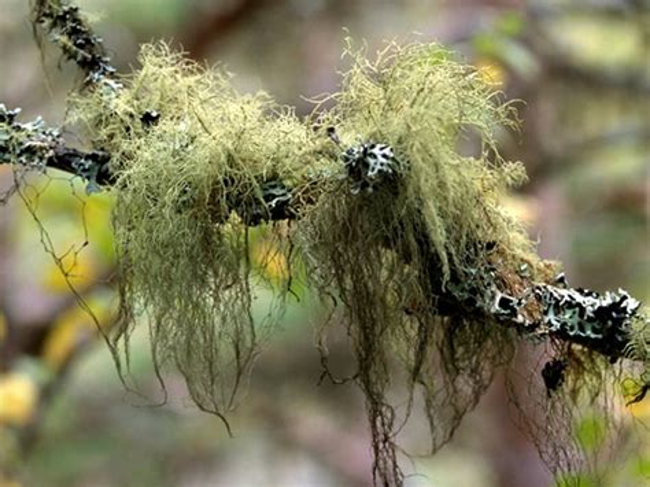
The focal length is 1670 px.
(1) In the actual world, the spot at pixel [167, 291] is how far from the beard lichen seen at [194, 213] in centimetres?
Solution: 3.7 cm
(2) In the actual world, the spot at pixel [386, 91] is how far from the spot at pixel [130, 141] in centimetres?
Solution: 10.1 cm
(3) what depth is the beard lichen seen at [194, 213] at
Use centimetres.
Solution: 60.1 cm
